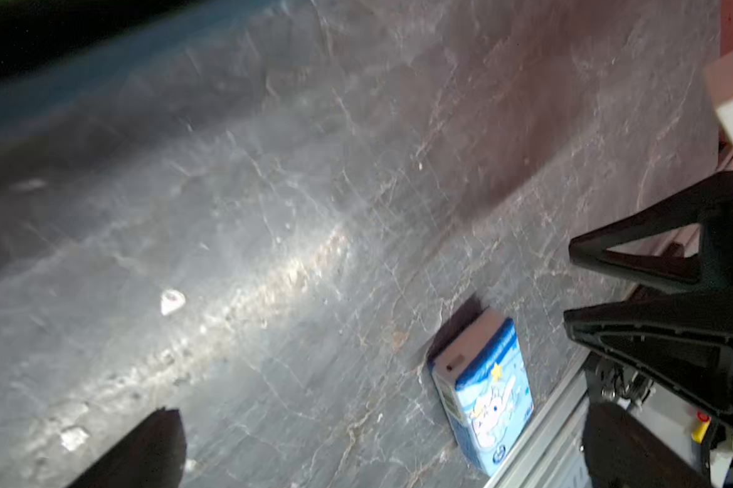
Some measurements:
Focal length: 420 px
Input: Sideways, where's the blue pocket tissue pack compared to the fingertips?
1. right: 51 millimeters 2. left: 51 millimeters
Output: 1. right: 51 millimeters
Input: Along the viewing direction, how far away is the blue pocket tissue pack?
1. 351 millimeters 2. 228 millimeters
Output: 2. 228 millimeters
